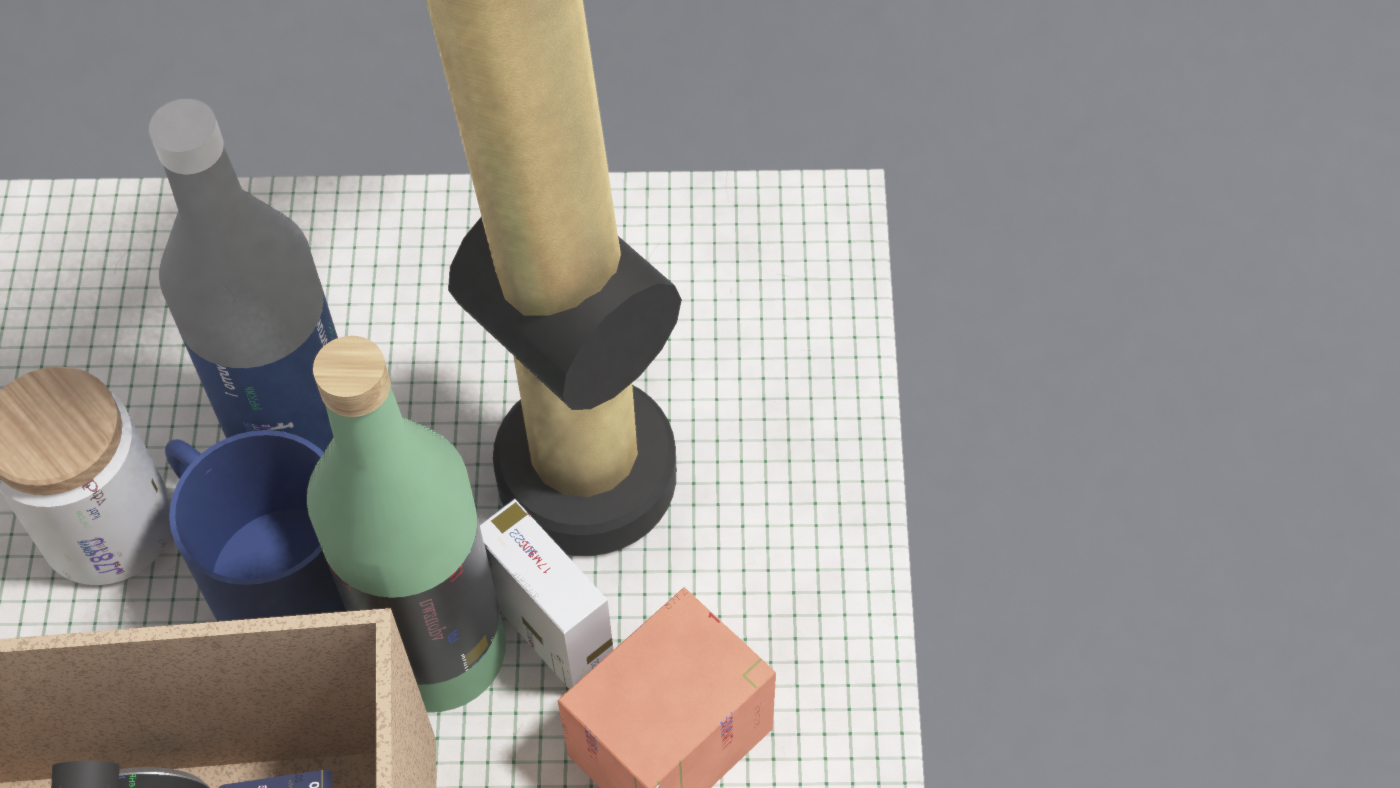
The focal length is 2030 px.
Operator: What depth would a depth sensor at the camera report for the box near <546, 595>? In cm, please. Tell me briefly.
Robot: About 103.6 cm from the camera.
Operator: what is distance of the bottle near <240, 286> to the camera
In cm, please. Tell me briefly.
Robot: The camera is 98.5 cm from the bottle near <240, 286>.
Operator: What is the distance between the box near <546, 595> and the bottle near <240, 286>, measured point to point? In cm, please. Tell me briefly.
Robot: Roughly 21.8 cm.
